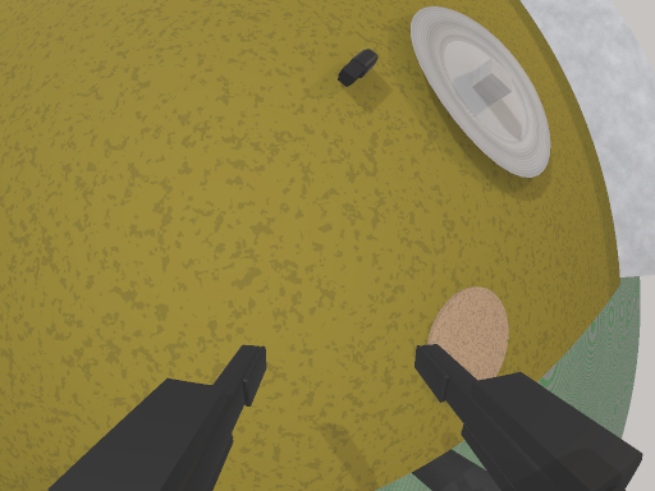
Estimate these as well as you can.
1. Compare the depth of the point at (536, 194) and the plug @ (357, 67). Which is farther? Use a full sentence.
Out of the point at (536, 194) and the plug @ (357, 67), the one further from the camera is the point at (536, 194).
2. The plate @ (452, 78) closer than 50 cm to the lens? Reply YES or NO.
YES
3. I'd like the distance from the camera to the coaster @ (473, 331). Report lengths in cm. Roughly is fine. Use a full sentence.
The coaster @ (473, 331) has a depth from the camera of 22 cm.
4. Which sits in front relative to the camera, the point at (284, 192) or the block @ (491, 81)? Use a full sentence.
Comparing the point at (284, 192) and the block @ (491, 81), the smaller distance from the camera belongs to the point at (284, 192).
